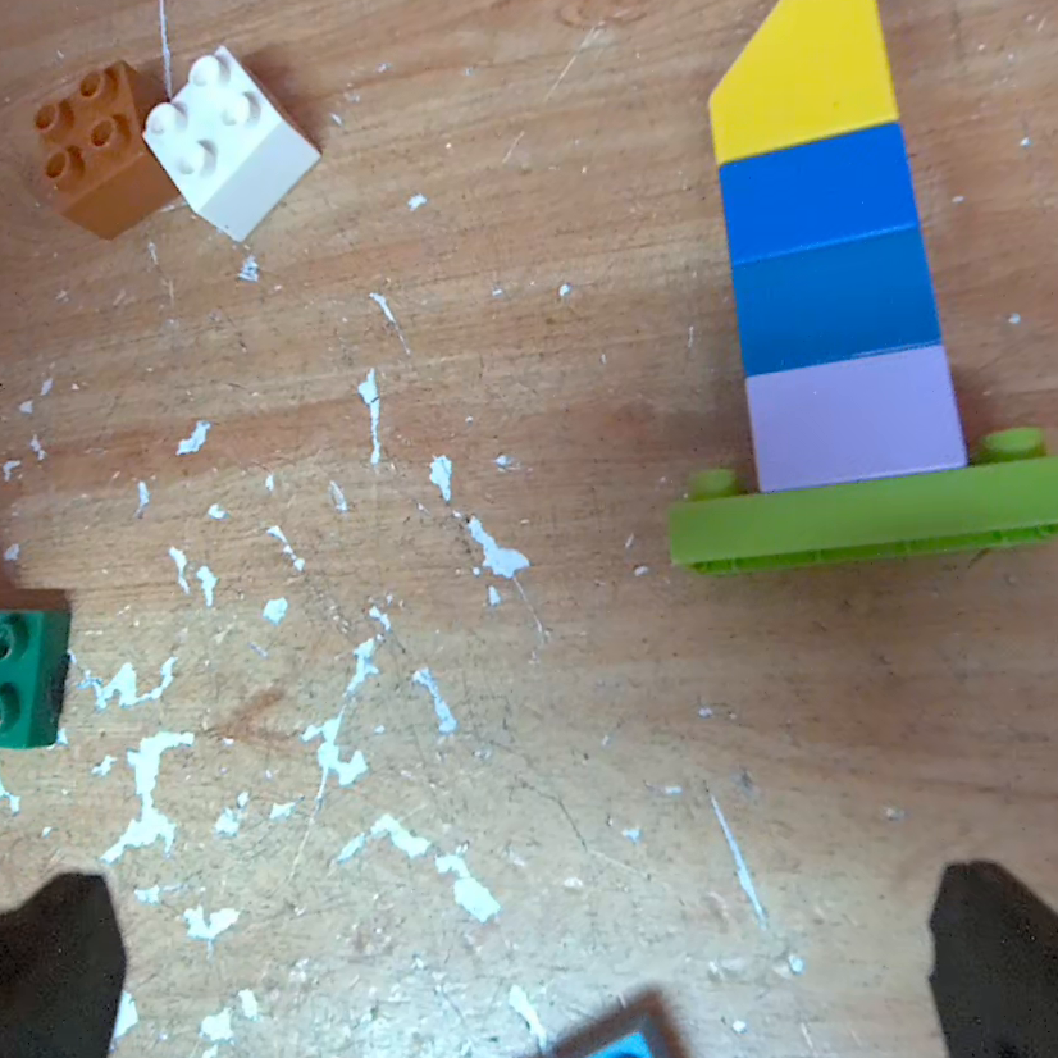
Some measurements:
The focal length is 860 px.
Question: Which side edge of the image, right or left, would the lilac brick at 861,418 reach first if pushed sideways along the shortest route out?
Answer: Right

Question: Would the lilac brick at 861,418 be right of centre in a horizontally flipped copy of this image?
Answer: No

